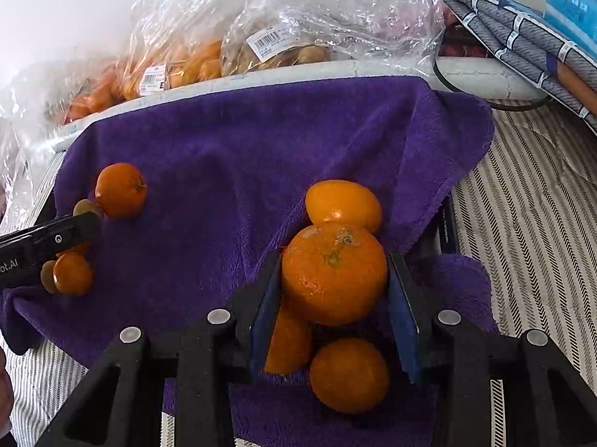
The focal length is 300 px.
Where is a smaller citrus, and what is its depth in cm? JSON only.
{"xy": [343, 206], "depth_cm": 14.1}
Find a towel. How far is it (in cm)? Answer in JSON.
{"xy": [240, 144], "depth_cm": 21.3}
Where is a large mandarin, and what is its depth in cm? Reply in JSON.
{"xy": [334, 274], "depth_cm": 10.0}
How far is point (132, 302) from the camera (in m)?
0.150
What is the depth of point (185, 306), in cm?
14.6
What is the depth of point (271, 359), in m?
0.102
